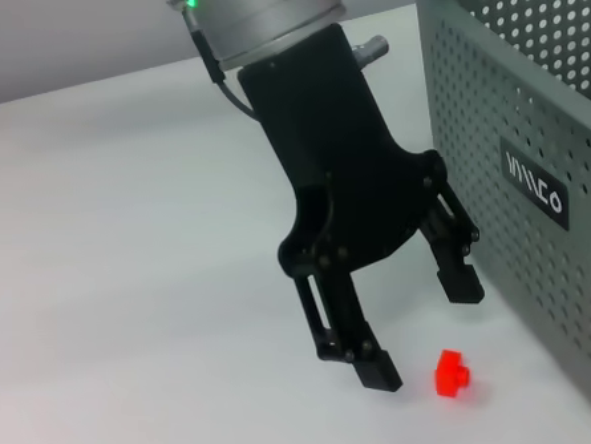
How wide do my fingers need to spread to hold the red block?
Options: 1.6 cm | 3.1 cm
1.6 cm
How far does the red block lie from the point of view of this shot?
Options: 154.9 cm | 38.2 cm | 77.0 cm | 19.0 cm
38.2 cm
